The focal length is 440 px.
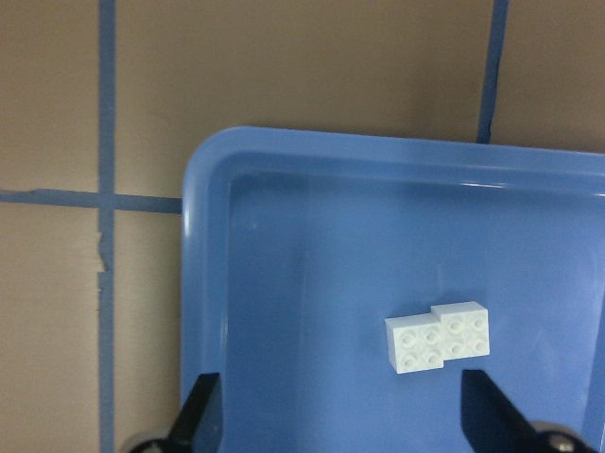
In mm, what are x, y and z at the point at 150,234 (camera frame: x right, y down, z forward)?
(-99, 4, 281)

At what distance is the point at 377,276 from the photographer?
297 millimetres

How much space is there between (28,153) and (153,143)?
0.075 metres

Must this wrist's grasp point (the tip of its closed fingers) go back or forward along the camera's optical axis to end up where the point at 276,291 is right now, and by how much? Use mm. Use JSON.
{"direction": "forward", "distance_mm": 131}

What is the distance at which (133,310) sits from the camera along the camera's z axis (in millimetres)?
288

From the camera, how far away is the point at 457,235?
0.977 ft

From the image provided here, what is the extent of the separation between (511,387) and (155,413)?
254mm

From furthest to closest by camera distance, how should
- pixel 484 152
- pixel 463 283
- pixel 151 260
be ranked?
pixel 463 283, pixel 151 260, pixel 484 152

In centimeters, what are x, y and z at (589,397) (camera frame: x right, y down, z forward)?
(21.3, 12.7, 32.7)

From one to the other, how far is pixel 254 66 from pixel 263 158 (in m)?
0.061

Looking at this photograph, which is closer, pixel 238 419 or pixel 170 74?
pixel 170 74

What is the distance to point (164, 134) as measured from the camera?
0.273m

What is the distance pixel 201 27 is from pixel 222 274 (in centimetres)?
15.2

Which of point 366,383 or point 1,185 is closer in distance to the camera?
point 1,185

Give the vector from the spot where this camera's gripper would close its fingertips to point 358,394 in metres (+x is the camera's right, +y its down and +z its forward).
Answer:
(0.025, 0.060, 0.149)

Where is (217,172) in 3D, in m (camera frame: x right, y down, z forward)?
(-0.050, -0.032, 0.252)

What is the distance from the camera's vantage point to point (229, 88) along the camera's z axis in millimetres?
272

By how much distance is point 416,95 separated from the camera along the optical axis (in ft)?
0.929

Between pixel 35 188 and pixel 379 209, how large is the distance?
217 millimetres

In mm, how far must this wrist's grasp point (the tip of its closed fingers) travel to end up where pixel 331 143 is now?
140

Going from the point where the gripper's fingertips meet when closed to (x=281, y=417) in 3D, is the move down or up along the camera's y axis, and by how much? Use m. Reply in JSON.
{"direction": "down", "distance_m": 0.075}

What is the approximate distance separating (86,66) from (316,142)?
146 mm

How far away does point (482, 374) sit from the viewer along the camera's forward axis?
141mm

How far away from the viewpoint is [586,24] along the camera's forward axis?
28.6cm

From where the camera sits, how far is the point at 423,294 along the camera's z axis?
0.302 meters

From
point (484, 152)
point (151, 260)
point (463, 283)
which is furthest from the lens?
point (463, 283)
